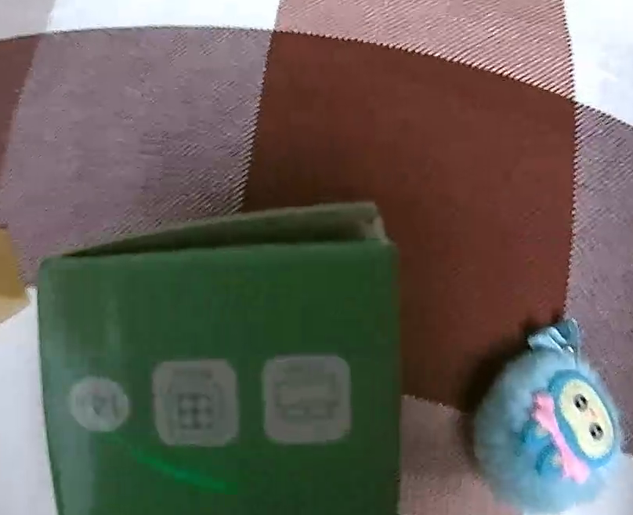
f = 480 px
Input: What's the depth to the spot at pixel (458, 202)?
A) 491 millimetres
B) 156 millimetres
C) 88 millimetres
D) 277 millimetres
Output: B
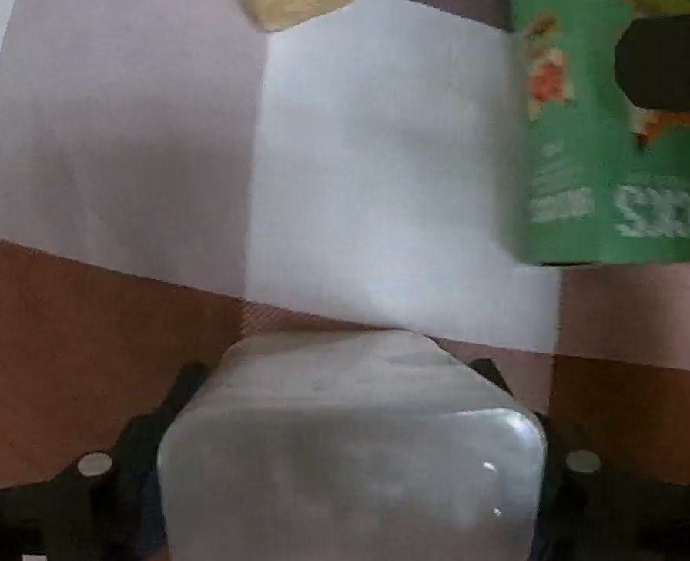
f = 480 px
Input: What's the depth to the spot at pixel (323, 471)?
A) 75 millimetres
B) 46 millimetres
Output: A
